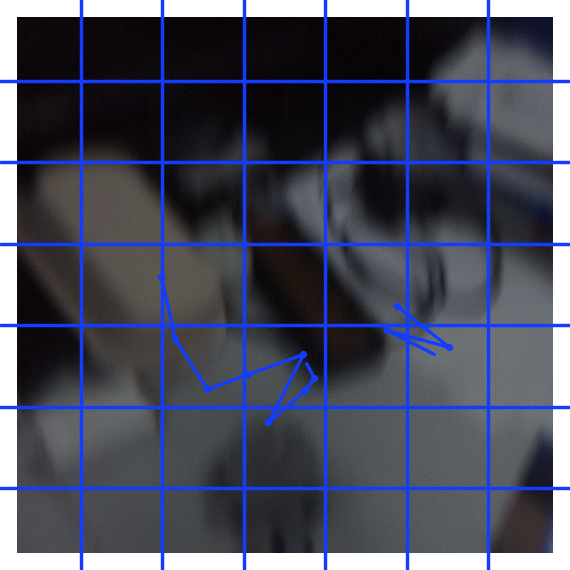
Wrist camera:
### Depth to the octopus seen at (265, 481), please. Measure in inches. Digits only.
14.8

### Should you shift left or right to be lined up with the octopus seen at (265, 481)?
left

